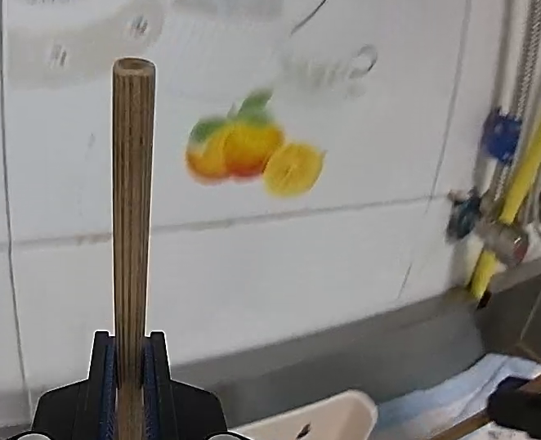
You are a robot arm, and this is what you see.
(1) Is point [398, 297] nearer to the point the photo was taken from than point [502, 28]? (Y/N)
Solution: N
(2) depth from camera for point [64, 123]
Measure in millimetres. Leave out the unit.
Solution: 231
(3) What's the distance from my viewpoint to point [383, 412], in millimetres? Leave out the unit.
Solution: 480
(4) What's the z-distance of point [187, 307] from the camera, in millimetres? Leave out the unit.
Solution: 328
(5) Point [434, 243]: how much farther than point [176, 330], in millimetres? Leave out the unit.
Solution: 122
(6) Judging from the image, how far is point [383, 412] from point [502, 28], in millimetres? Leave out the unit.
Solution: 373
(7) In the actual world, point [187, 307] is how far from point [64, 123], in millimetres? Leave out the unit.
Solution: 151
